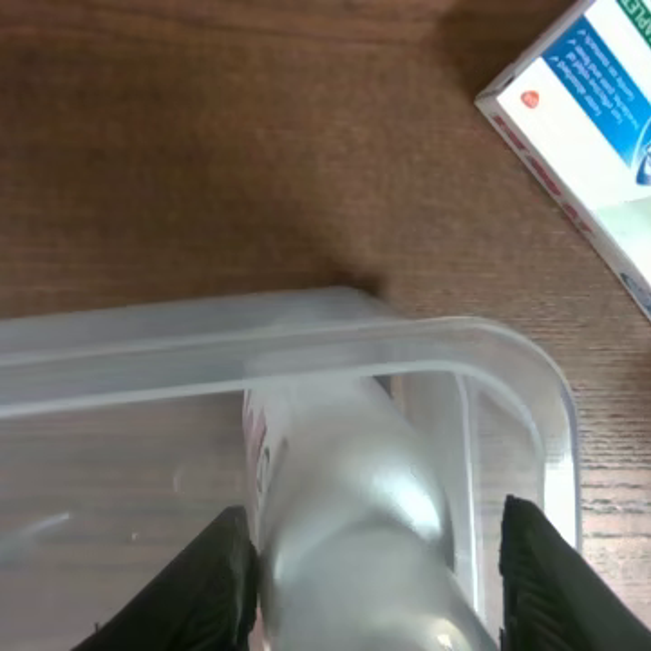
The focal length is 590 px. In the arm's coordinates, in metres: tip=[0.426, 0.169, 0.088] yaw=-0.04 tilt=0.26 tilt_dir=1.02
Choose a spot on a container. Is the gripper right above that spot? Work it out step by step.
Container: pixel (15, 451)
Going straight down, the gripper lands at: (315, 370)
Error right in the picture ≈ -0.095 m
Error up in the picture ≈ -0.024 m
Picture right, in the arm's axes = (cos(yaw), sin(yaw)) = (cos(-0.04), sin(-0.04)) = (0.999, -0.040)
Picture up, in the arm's axes = (-sin(yaw), cos(yaw)) = (0.040, 0.999)
Move = error right * picture right + error up * picture up = -0.095 * (0.999, -0.040) + (-0.024) * (0.040, 0.999) = (-0.096, -0.020) m
New position = tip + move = (0.426, 0.169) + (-0.096, -0.020) = (0.330, 0.149) m
Length of the move = sqrt((-0.096)^2 + (-0.020)^2) = 0.098 m
Lined up (within 0.02 m)? 0.098 >= 0.02, so no
